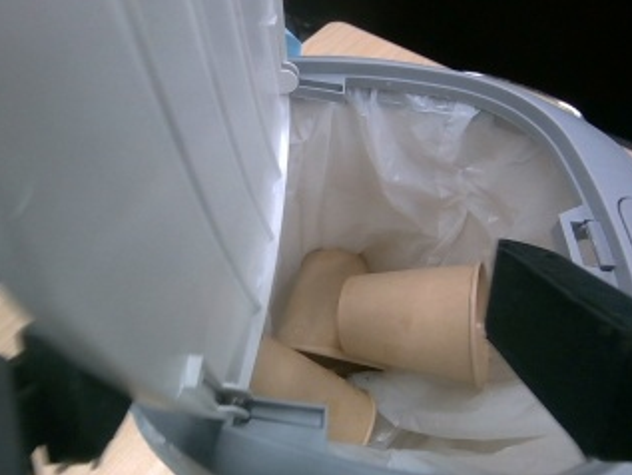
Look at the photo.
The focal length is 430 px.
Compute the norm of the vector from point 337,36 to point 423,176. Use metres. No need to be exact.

0.47 metres

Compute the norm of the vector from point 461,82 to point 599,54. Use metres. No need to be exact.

0.89 metres

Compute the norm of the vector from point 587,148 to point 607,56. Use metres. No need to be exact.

0.91 metres

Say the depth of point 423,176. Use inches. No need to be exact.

10 inches

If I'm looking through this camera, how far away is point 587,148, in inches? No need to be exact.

8 inches

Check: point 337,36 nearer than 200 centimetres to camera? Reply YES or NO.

YES

